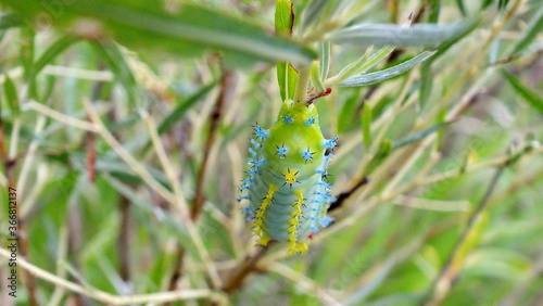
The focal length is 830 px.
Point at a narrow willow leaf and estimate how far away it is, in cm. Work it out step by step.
Location: (398, 34)
Endpoints: (327, 37), (470, 26)
Apparent span = sqrt((470 - 327)^2 + (37 - 26)^2) = 143 px
Physical span: about 4.3 cm
Depth = focal length * physical span / apparent span = 830 * 4.3 / 143 = 25.0 cm
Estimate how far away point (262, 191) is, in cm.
32.9
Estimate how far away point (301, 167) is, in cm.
31.0
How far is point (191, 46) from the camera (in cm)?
21.3
